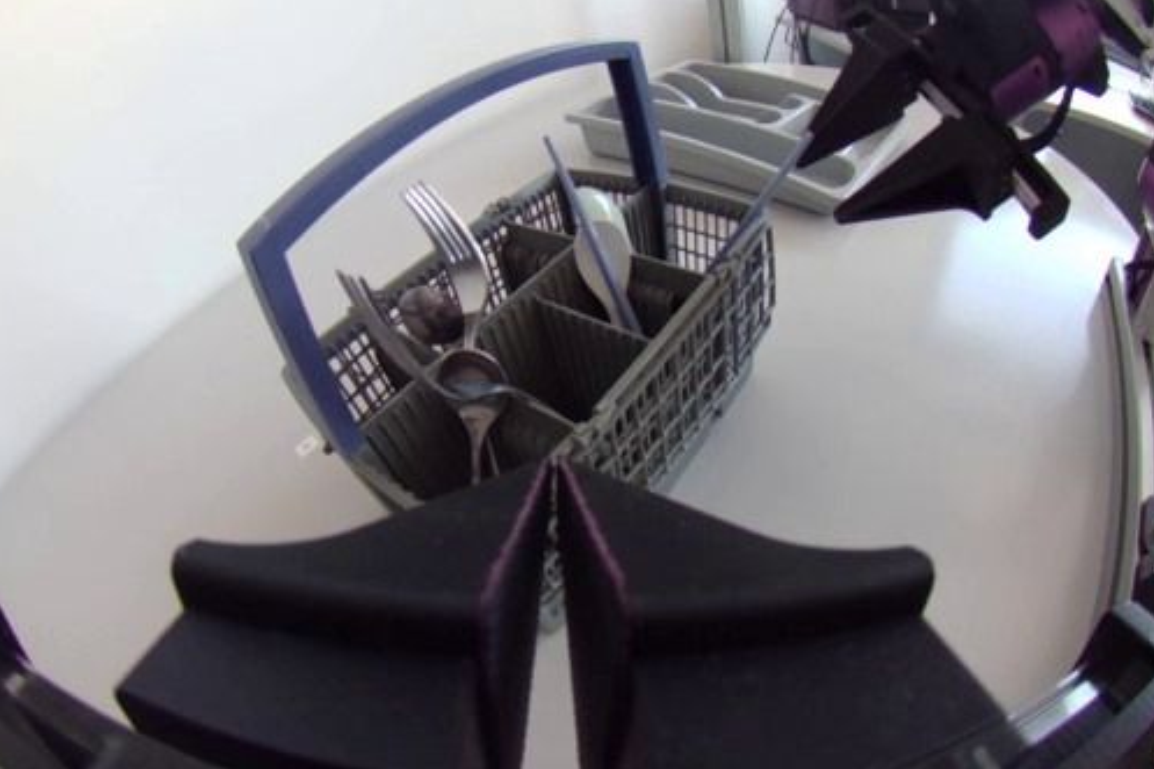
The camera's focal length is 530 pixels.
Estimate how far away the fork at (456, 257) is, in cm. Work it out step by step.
True size ≈ 6.0 cm
Opposite edges: (426, 185), (482, 318)
Apparent size = √((482 − 426)² + (318 − 185)²) = 144 px
Depth = focal length × true size ÷ apparent size = 530 × 6.0 ÷ 144 = 22.1 cm
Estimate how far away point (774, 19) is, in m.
1.280
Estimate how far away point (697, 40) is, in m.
1.203
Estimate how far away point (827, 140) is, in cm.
22.3
